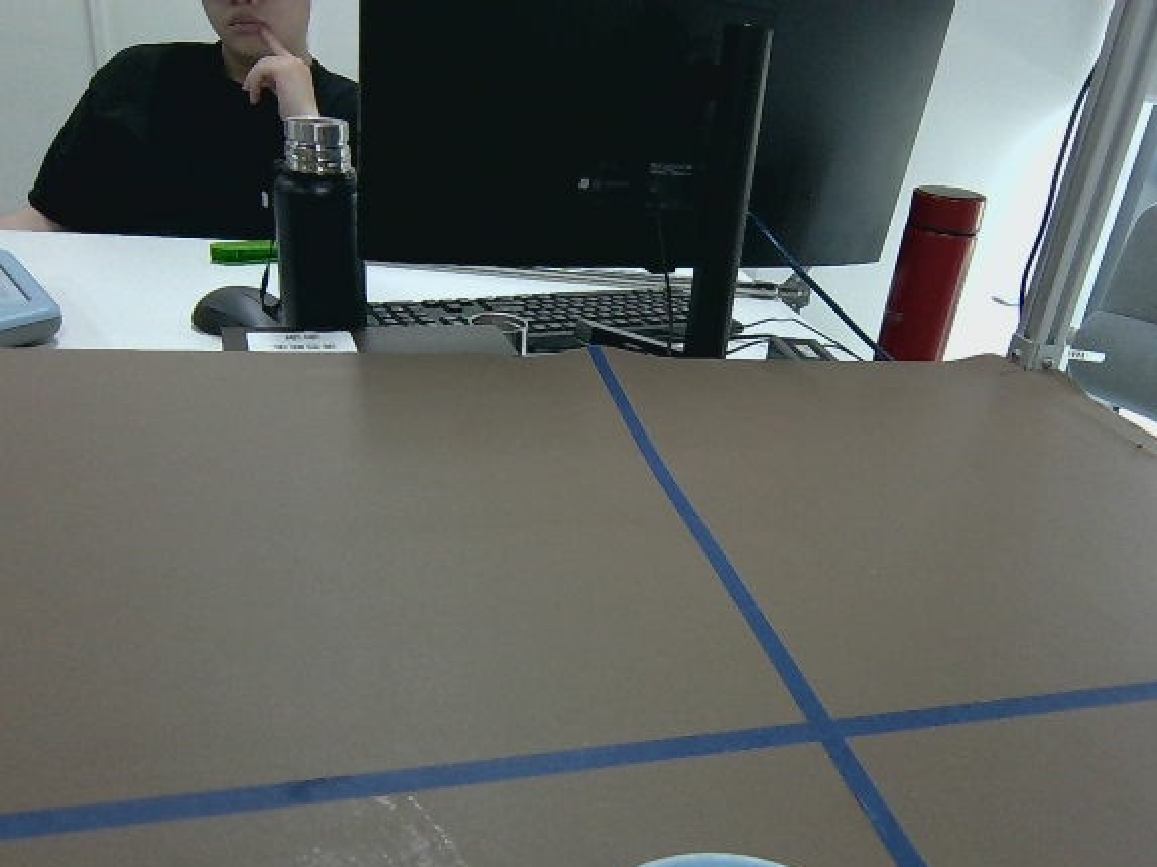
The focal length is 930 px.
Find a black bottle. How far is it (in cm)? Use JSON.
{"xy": [315, 190], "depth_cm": 71.8}
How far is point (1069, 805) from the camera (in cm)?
35.8
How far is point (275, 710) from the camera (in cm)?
34.4
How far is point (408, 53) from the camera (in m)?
0.653
